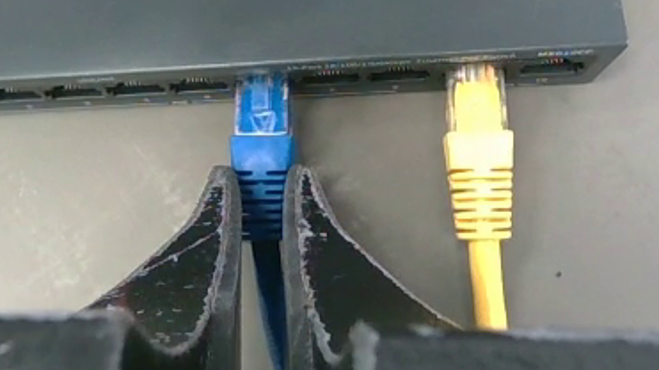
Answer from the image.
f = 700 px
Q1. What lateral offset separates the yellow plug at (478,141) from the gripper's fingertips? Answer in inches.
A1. 1.7 to the right

